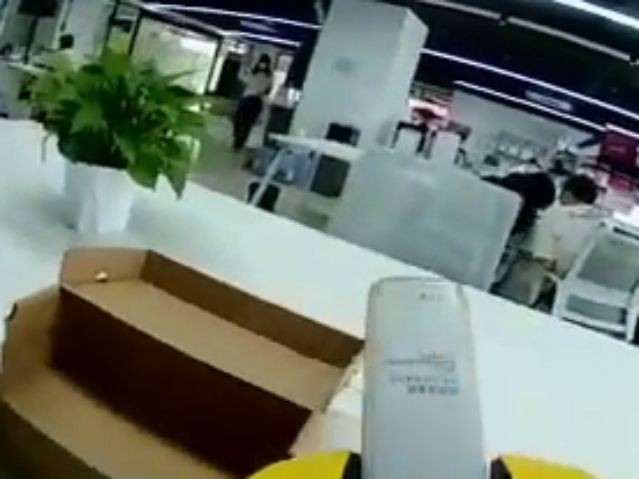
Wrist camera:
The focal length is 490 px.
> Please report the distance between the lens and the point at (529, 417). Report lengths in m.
0.59
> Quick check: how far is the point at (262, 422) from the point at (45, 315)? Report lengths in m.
0.24
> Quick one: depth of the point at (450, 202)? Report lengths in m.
1.22
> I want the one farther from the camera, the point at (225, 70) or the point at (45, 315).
point at (225, 70)
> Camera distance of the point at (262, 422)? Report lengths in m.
0.39
